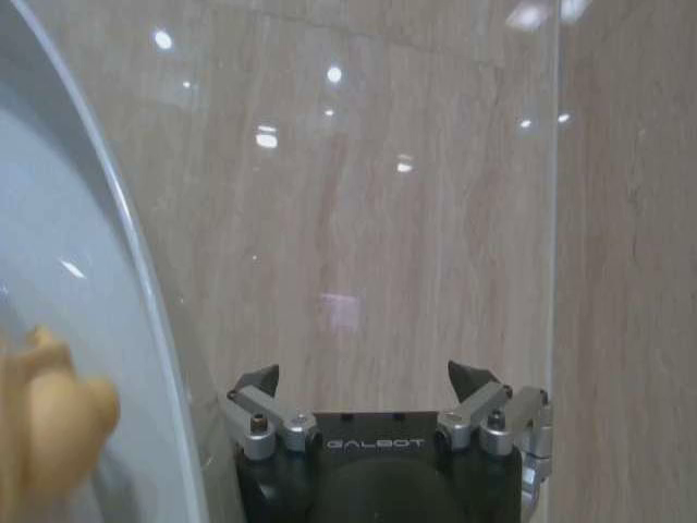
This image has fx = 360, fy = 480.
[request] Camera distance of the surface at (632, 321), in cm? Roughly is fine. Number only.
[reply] 41
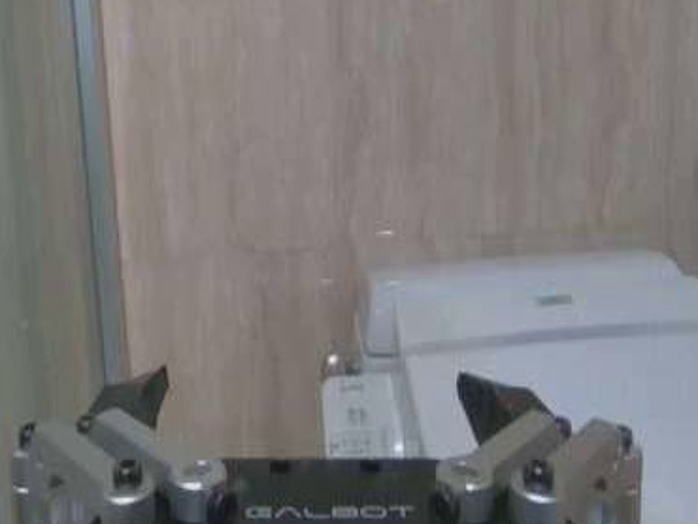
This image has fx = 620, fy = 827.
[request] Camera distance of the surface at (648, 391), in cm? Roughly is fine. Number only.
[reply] 64
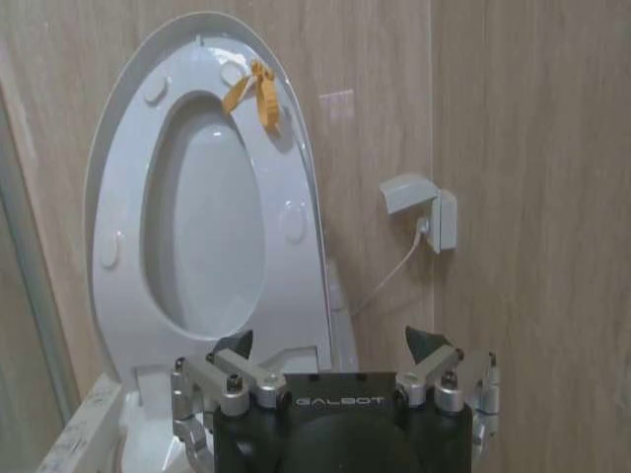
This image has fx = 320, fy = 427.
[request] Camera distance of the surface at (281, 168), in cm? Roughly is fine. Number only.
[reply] 49
